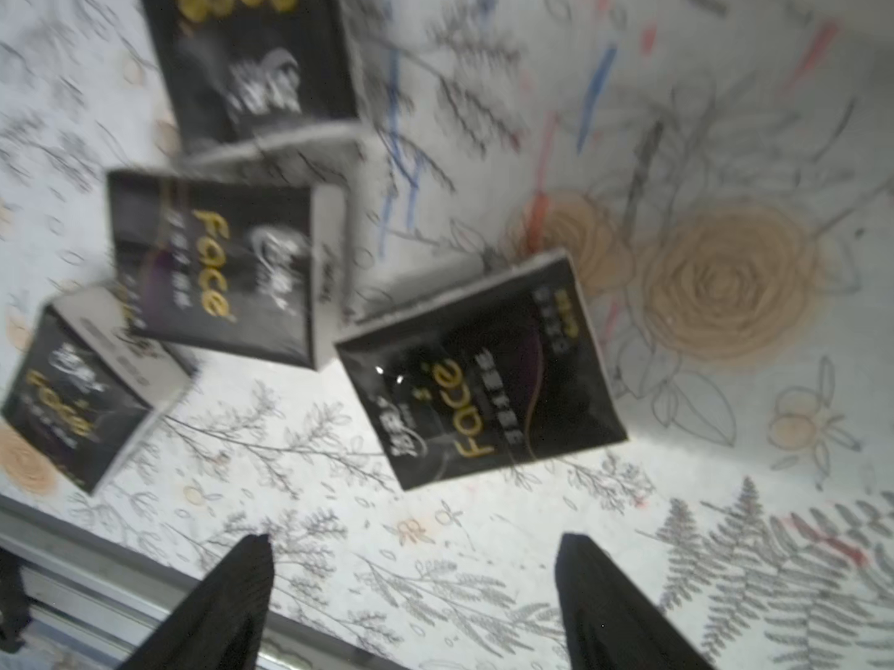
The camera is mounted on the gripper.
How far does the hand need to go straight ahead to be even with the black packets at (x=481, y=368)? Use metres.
0.023 metres
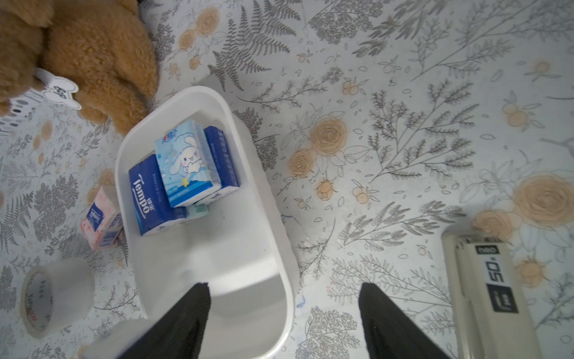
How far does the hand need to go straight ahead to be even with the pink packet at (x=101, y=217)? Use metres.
0.171 metres
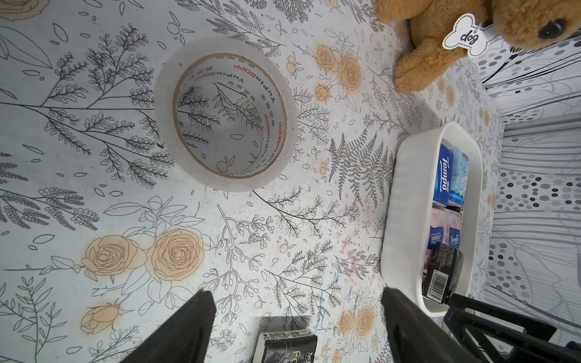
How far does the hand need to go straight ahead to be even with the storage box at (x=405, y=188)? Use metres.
0.188 metres
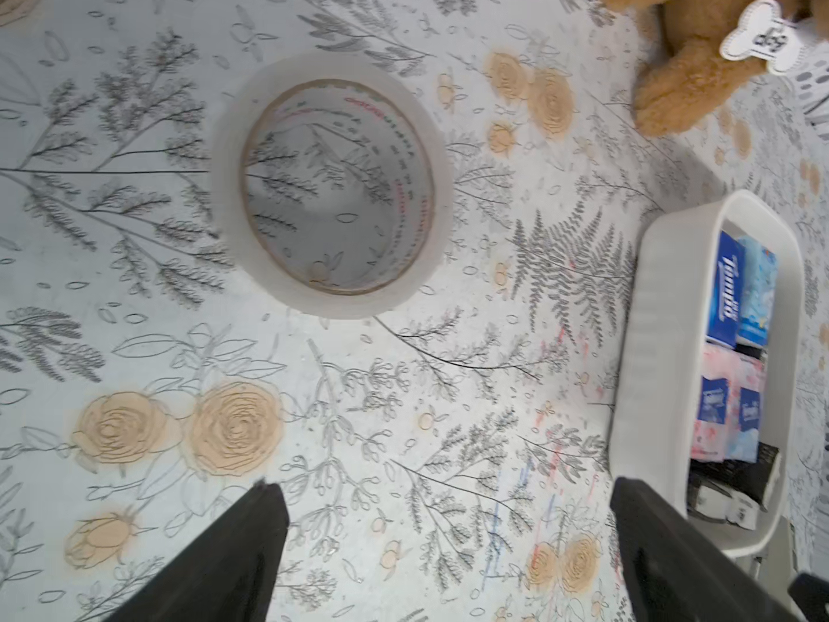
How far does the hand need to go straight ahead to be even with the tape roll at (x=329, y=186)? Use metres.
0.132 metres
